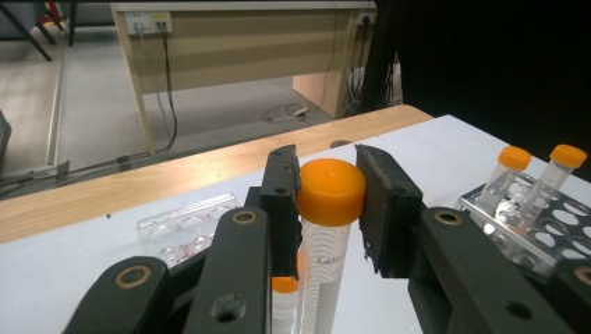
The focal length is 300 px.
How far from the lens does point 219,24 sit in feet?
4.54

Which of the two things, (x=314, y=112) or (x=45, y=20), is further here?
(x=45, y=20)

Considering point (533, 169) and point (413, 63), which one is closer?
point (533, 169)

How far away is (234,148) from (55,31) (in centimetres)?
400.4

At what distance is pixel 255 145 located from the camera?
49.8cm

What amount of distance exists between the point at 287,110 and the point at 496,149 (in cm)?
168.5

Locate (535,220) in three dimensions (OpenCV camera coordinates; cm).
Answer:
(20.7, 4.6, 25.8)

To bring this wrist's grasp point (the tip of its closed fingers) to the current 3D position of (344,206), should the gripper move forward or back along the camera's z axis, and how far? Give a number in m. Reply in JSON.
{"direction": "back", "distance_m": 0.020}

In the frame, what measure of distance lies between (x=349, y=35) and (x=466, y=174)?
146.3cm

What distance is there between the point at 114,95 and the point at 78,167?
89.6cm

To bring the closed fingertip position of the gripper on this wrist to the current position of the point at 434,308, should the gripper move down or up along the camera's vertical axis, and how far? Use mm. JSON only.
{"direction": "down", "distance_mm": 25}

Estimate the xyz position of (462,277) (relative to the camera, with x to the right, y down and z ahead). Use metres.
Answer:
(0.030, 0.020, 0.054)

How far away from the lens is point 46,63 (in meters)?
2.59

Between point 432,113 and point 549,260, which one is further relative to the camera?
point 432,113

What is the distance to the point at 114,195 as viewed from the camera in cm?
37.9

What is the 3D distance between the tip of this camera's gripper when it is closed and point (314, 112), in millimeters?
1999

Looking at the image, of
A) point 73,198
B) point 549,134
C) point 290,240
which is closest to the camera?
point 290,240

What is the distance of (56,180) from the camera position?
4.571 feet

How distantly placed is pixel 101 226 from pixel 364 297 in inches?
10.74

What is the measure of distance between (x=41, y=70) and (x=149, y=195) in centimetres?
294.2

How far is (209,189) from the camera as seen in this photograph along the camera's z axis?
0.37 metres

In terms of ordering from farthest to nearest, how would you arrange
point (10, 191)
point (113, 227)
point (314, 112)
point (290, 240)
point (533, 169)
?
1. point (314, 112)
2. point (10, 191)
3. point (533, 169)
4. point (113, 227)
5. point (290, 240)

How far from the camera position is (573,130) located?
903 millimetres

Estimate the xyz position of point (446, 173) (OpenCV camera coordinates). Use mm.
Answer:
(219, 9, 436)

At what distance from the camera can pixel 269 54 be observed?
1.57 meters

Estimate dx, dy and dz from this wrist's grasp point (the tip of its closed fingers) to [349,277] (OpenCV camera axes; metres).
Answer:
(0.041, 0.097, 0.172)

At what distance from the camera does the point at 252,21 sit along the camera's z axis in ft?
4.75
